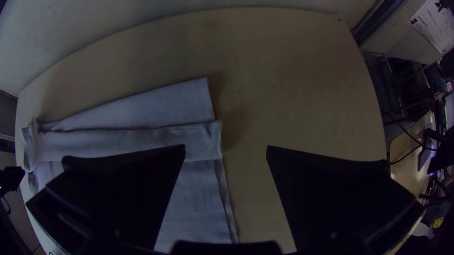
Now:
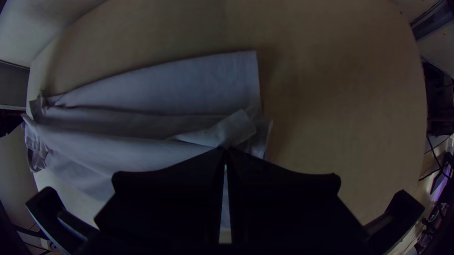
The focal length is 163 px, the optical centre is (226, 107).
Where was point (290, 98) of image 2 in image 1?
[235, 107]
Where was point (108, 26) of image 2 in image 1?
[96, 62]
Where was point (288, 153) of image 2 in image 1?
[240, 147]
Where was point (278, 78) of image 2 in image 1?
[225, 94]
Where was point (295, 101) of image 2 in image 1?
[239, 109]
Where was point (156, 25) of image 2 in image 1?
[136, 63]
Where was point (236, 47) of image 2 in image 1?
[194, 76]
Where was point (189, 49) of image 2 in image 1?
[161, 80]
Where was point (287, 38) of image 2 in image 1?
[231, 64]
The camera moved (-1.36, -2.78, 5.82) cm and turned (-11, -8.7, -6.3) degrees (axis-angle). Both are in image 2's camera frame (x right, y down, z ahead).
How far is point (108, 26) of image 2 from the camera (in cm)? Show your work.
Match in image 1: (96, 62)
Lens distortion: too large to triangulate
Depth ≈ 17.5 cm
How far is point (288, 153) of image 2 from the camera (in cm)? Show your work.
Match in image 1: (240, 147)
Lens distortion: too large to triangulate
Depth ≈ 13.9 cm
